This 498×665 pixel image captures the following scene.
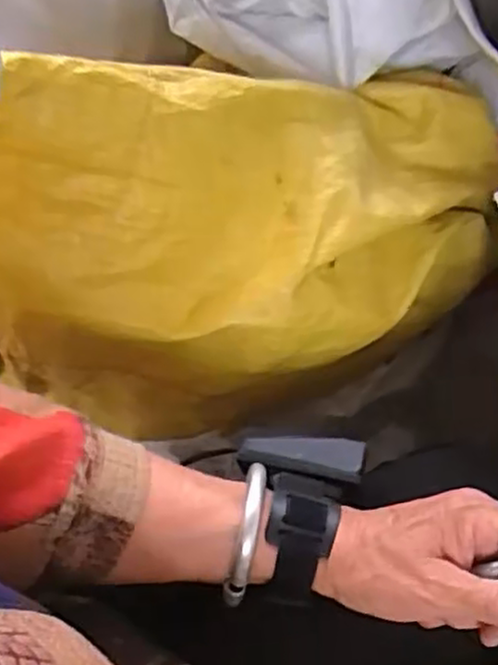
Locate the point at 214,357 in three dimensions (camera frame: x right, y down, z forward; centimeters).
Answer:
(-1.9, 1.9, 48.5)

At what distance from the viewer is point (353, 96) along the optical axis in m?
0.534

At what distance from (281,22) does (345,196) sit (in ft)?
0.556

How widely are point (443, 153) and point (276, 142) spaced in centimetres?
16.0

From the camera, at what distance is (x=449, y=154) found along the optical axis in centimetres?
55.9

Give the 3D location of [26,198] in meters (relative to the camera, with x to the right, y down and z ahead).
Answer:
(-0.110, -0.064, 0.415)

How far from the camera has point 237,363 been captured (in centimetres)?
48.7

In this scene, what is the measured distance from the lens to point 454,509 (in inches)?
13.25

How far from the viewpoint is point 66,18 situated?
1.708 feet

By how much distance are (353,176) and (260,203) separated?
0.214 feet

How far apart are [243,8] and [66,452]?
366 mm

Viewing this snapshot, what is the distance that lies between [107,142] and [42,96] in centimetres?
3.5

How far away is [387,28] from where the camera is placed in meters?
0.548

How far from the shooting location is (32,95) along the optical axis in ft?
1.255

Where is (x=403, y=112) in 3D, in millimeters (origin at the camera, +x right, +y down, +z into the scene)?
(117, -157, 560)

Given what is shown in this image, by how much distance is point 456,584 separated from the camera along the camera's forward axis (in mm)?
320

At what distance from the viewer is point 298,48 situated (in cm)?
57.8
